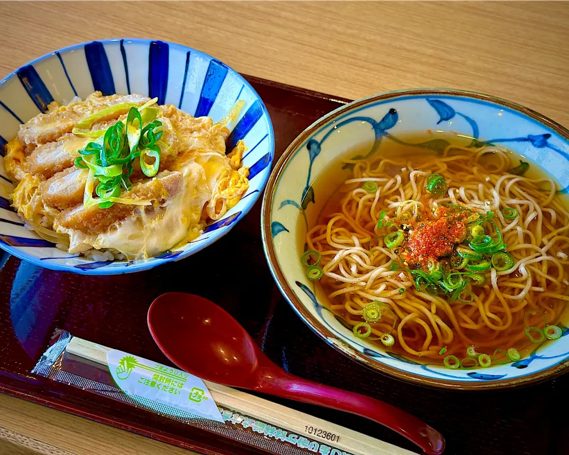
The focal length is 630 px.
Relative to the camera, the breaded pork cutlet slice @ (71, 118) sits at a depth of 39.8 cm.
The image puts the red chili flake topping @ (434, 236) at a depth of 35.1 cm.
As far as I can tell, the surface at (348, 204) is 39.2 cm from the camera.
